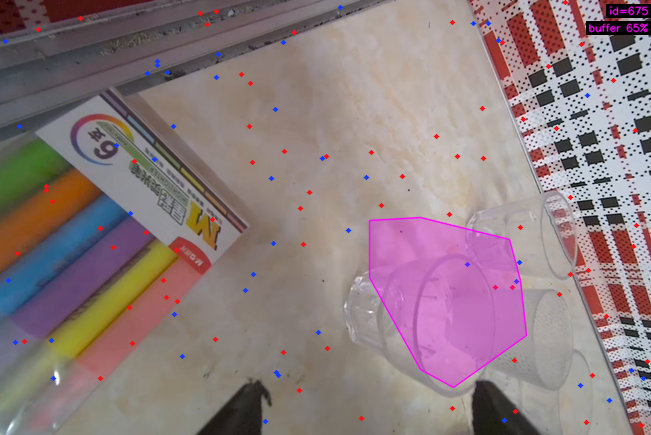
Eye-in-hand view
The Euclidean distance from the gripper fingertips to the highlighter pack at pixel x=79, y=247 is 6 inches.
